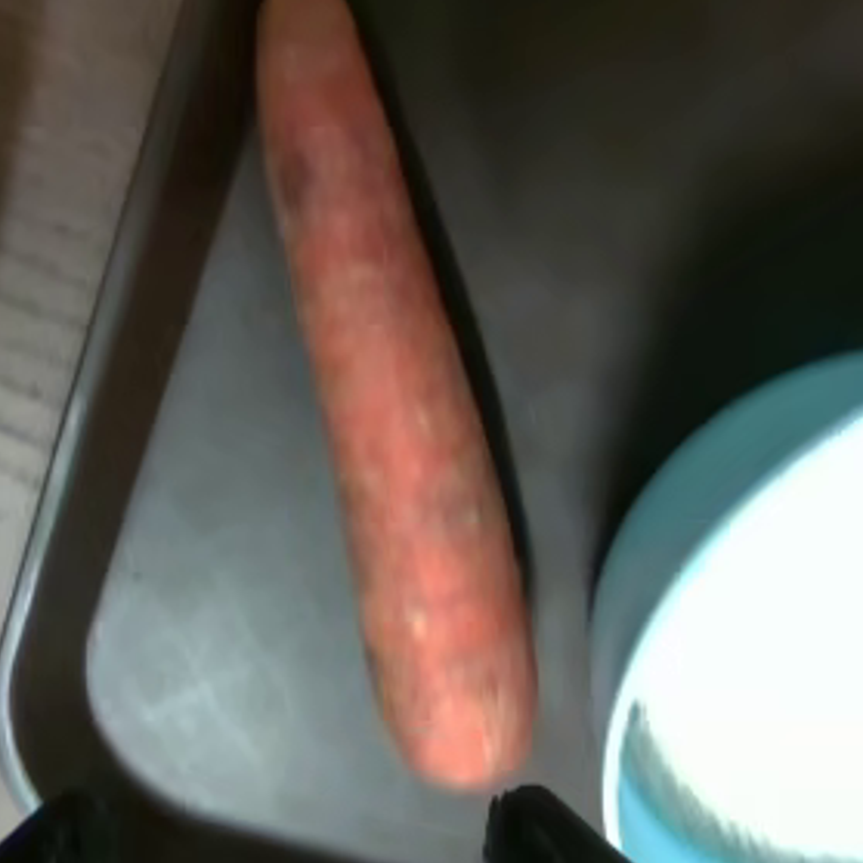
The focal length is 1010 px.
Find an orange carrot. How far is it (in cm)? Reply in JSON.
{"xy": [403, 434], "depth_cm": 14.9}
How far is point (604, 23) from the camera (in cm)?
15.3
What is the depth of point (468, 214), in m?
0.162
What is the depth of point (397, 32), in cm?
15.3
